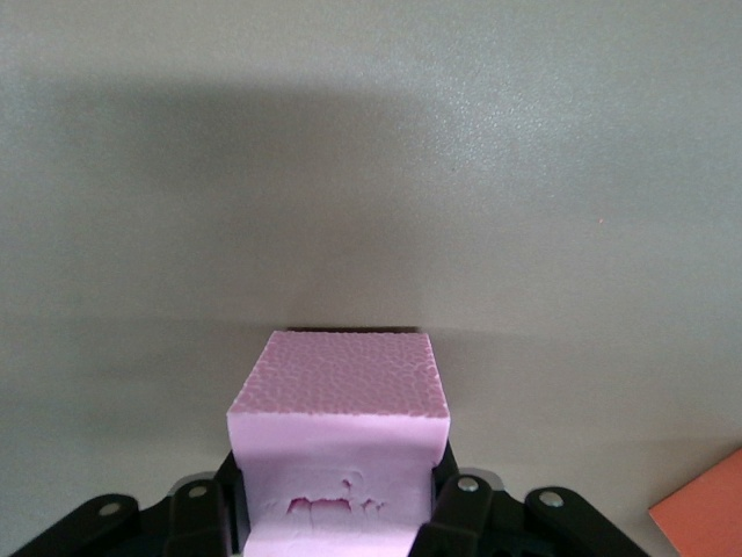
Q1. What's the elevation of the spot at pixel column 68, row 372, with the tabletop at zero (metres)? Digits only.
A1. 0.000

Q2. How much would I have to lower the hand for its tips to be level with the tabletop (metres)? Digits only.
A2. 0.028

